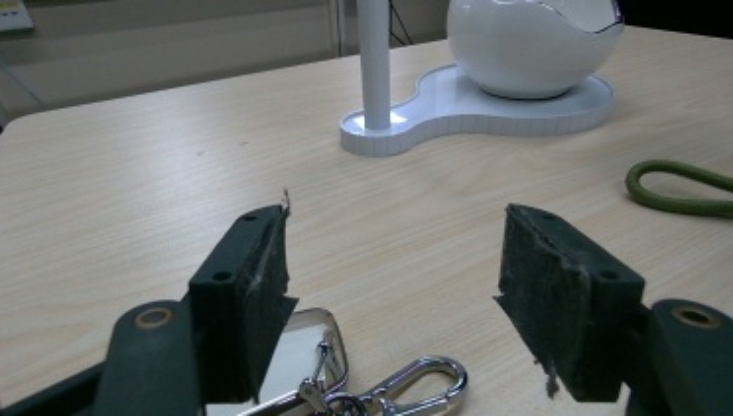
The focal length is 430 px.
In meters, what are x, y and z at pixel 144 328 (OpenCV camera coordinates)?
(-0.033, 0.018, 0.064)

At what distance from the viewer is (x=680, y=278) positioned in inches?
7.65

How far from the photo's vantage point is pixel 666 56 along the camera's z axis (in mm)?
492

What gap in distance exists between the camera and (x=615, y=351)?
0.073m

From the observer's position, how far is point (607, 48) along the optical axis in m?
0.316

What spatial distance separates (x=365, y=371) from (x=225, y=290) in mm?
100

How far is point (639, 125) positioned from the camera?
1.113ft

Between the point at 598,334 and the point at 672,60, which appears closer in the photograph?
the point at 598,334

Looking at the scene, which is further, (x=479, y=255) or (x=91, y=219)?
(x=91, y=219)

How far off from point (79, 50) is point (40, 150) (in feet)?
4.286

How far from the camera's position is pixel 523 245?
9.3 centimetres

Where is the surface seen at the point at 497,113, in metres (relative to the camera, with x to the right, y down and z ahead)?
(0.101, -0.073, 0.330)

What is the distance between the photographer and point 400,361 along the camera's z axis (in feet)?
0.522

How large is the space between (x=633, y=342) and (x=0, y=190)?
356 millimetres

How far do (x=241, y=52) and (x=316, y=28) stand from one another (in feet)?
0.948

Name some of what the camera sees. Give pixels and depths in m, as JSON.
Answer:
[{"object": "silver clip", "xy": [416, 387], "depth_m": 0.150}]

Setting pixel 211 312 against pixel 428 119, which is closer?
pixel 211 312

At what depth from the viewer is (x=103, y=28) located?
134.9cm
